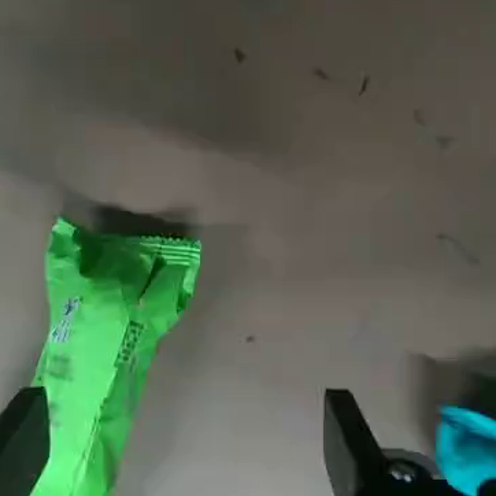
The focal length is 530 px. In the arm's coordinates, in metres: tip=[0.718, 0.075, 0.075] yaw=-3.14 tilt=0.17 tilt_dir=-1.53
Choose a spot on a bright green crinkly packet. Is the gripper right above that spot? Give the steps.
Bright green crinkly packet: pixel (107, 389)
Spot straight below the gripper: (199, 352)
Offset right in the picture ≈ -0.029 m
Offset up in the picture ≈ -0.004 m
Picture right, in the arm's axes = (cos(yaw), sin(yaw)) = (cos(-3.14), sin(-3.14)) = (-1.000, -0.002)
Picture up, in the arm's axes = (-sin(yaw), cos(yaw)) = (0.002, -1.000)
Move = offset right · picture right + offset up · picture up = -0.029 · (-1.000, -0.002) + (-0.004) · (0.002, -1.000) = (0.029, 0.004) m
Target = tip + move = (0.718, 0.075) + (0.029, 0.004) = (0.747, 0.079) m
Distance to move = √(0.029² + 0.004²) = 0.029 m
Lined up (within 0.02 m)? 0.029 ≥ 0.02, so no
